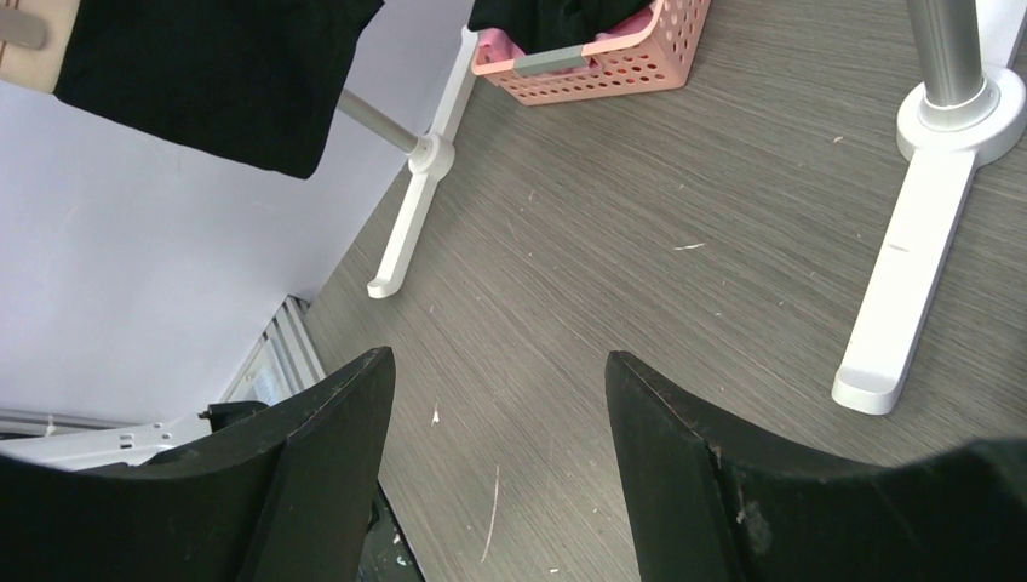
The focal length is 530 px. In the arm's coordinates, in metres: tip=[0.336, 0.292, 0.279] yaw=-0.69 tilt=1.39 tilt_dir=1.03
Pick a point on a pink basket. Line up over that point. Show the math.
Pink basket: pixel (640, 61)
Spot straight below the gripper: (748, 471)
Gap right in the picture ≈ -0.005 m
Gap up in the picture ≈ 0.324 m
Picture right, in the arm's axes = (cos(yaw), sin(yaw)) = (cos(-0.69), sin(-0.69)) = (0.771, -0.637)
Picture up, in the arm's axes = (-sin(yaw), cos(yaw)) = (0.637, 0.771)
Move = gap right × picture right + gap up × picture up = -0.005 × (0.771, -0.637) + 0.324 × (0.637, 0.771) = (0.203, 0.253) m
Target = tip + move = (0.336, 0.292) + (0.203, 0.253) = (0.539, 0.545) m
Distance to move = √(0.203² + 0.253²) = 0.324 m
Already lined up (within 0.02 m)? 0.324 ≥ 0.02, so no
